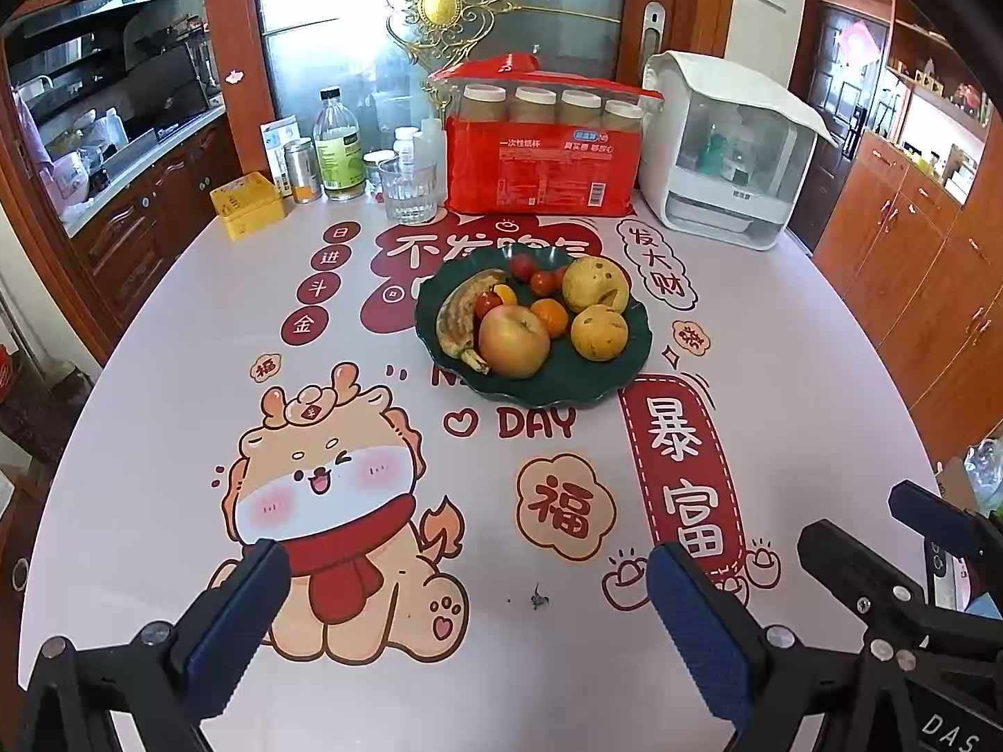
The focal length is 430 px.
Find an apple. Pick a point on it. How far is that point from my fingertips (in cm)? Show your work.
Where the fingertips would meet: pixel (462, 534), depth ≈ 13.1 cm
Apple: pixel (513, 340), depth ≈ 34.4 cm
Ahead = object depth - fingertip depth = 34.4 - 13.1 = 21.3 cm
Right of the fingertips ≈ 4.2 cm
Down from the fingertips ≈ -10.3 cm
Distance = sqrt(ahead^2 + right^2 + down^2) = sqrt(21.3^2 + 4.2^2 + (-10.3)^2) = 24.0 cm
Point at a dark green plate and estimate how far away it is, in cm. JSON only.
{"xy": [567, 377], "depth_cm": 38.5}
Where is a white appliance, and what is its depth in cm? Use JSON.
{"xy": [728, 146], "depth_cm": 43.6}
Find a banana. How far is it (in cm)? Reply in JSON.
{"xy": [456, 312], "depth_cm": 38.6}
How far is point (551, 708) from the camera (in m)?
0.235
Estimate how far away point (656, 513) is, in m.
0.314
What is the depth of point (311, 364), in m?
0.405
